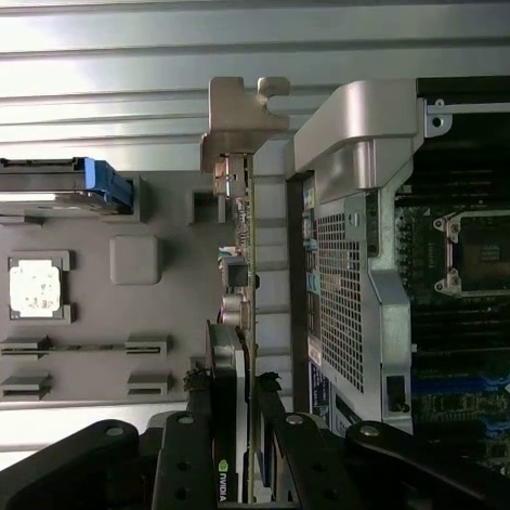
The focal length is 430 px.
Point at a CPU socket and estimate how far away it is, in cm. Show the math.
Position in the image: (492, 256)
Edge pixels: (487, 211), (489, 295)
Size in the image = √((489 − 487)² + (295 − 211)²) = 84 px
True size ≈ 7.4 cm
Depth = focal length × true size / size in the image = 430 × 7.4 / 84 = 37.9 cm
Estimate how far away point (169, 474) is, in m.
0.082
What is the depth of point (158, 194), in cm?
38.3
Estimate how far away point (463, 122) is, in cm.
23.3
